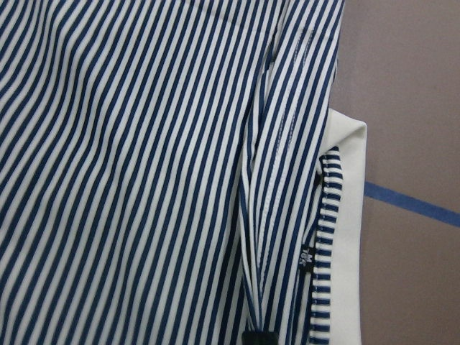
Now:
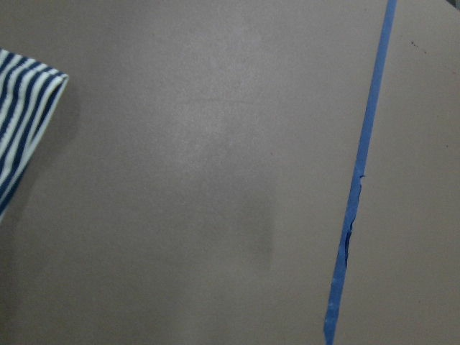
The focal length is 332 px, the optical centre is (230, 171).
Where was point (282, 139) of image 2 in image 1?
out of view
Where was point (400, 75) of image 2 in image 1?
out of view
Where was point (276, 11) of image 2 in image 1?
out of view
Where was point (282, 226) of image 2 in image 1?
out of view
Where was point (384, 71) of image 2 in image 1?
out of view
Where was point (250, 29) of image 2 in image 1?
out of view
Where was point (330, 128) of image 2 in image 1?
out of view
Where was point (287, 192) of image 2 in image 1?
out of view
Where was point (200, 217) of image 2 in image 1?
out of view
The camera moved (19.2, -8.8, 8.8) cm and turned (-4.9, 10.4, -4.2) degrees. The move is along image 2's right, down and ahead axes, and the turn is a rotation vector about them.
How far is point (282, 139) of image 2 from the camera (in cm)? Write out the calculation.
Match in image 1: out of view, so can't triangulate
Depth ≈ 24.2 cm
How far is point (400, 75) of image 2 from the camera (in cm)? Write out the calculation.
Match in image 1: out of view, so can't triangulate
Depth ≈ 30.2 cm
